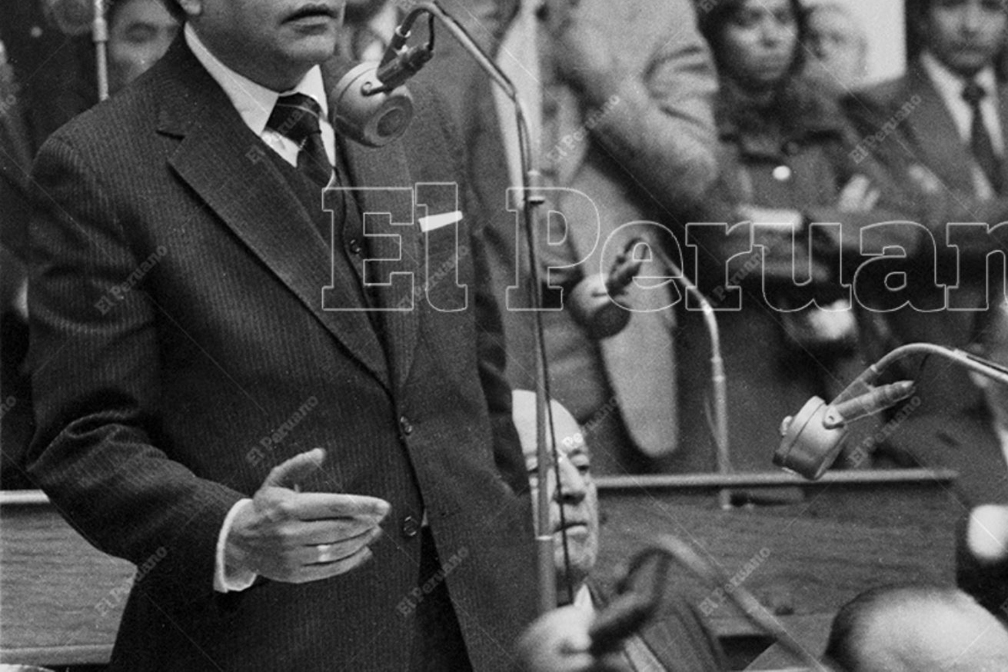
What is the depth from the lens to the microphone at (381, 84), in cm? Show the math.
Edge pixels: (333, 123), (435, 29)
True size across the view: about 15.2 cm
Apparent size = sqrt((435 - 333)^2 + (123 - 29)^2) = 139 px
Focal length: about 4260 px
Distance = focal length * true size / apparent size = 4260 * 15.2 / 139 = 465.8 cm
